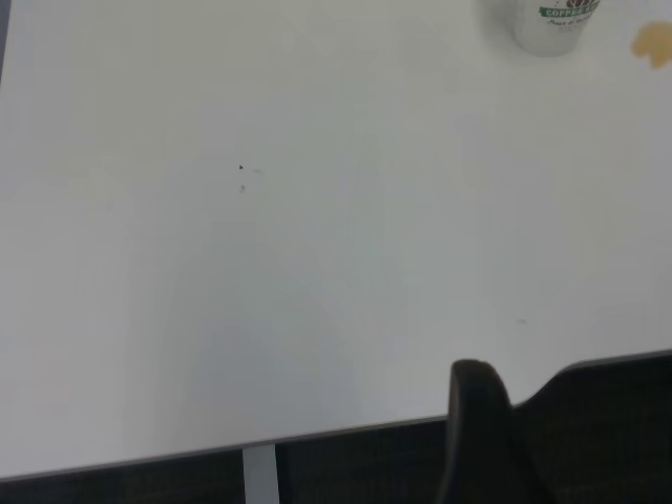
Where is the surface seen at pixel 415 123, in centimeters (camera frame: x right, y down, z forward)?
(6.4, -12.1, 56.8)

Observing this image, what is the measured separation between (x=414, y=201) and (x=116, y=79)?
299 millimetres

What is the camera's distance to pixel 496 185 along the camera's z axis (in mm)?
539

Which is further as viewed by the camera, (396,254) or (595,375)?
(595,375)

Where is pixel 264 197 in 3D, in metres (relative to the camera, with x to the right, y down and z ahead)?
(-0.066, -0.052, 0.538)

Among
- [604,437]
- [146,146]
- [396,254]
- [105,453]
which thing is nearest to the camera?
[105,453]

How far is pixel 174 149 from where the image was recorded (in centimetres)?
56.0

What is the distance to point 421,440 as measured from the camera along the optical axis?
1.257 meters

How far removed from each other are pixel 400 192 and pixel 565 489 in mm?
915

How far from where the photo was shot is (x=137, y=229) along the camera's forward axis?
0.527 meters

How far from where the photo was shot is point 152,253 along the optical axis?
517mm

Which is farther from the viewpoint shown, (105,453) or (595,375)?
(595,375)

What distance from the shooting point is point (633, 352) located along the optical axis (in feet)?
1.561

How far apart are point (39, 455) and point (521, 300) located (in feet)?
1.198

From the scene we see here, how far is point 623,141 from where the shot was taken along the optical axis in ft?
1.829

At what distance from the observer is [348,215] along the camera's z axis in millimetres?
529

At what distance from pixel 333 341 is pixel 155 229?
175mm

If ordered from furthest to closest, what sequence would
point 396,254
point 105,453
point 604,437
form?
point 604,437, point 396,254, point 105,453

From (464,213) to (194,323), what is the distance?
0.233 meters

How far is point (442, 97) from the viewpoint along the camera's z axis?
581 millimetres

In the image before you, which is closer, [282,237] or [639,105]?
[282,237]

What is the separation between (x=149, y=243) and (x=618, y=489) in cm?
106.5

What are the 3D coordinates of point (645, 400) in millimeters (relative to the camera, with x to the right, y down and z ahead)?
(595, 278, 1281)
